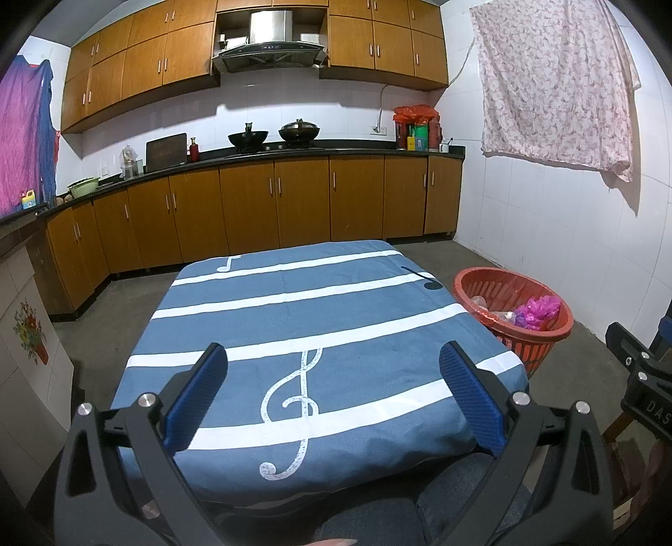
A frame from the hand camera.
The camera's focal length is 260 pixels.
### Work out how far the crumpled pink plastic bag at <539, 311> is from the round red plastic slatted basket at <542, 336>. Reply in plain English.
Just about 4.7 in.

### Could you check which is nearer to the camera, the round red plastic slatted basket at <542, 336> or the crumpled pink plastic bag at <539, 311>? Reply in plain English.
That would be the round red plastic slatted basket.

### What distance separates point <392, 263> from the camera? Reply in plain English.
22.2 in or so.

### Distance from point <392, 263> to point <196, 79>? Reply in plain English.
My estimate is 78.1 in.

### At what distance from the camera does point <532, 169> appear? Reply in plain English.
Approximately 46.8 in.

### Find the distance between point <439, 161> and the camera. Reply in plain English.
Maybe 71.3 in.

